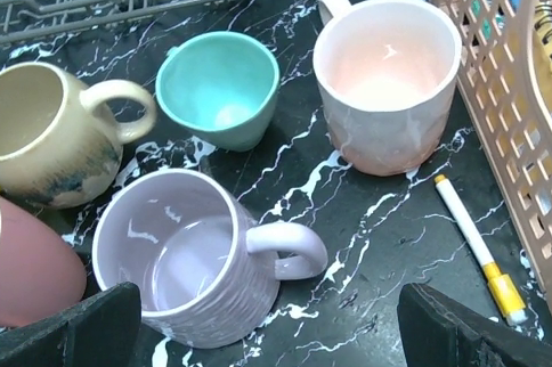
- To keep the part of the dish rack seen at 2,2 in view, which half of the photo should you cover, the right or left?
- right
- Counting the tan cup seen at 69,158 and the teal cup seen at 218,81, how many lie further right in the image than the teal cup seen at 218,81: none or one?
- none
- Suppose the cream-pink cup seen at 2,270 gets nudged to the left in the picture; would it end up more centred?
- no
- Suppose the teal cup seen at 218,81 were carried across to the other side of the gripper. Would the gripper then be to the left of it, as the camera sees it?
- yes
